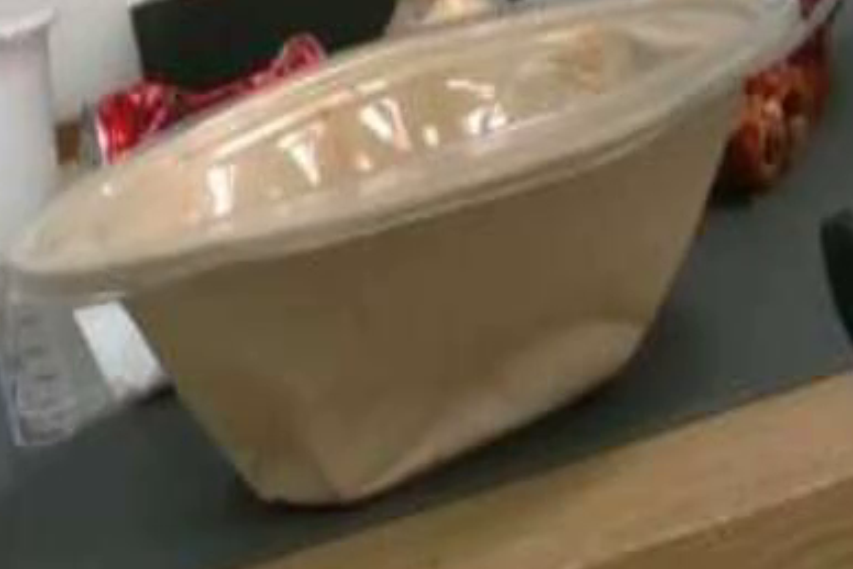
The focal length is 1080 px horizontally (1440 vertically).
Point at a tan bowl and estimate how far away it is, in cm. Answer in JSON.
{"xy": [405, 251], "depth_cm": 22.4}
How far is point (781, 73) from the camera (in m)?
0.392
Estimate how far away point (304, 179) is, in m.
0.323
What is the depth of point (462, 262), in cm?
23.2
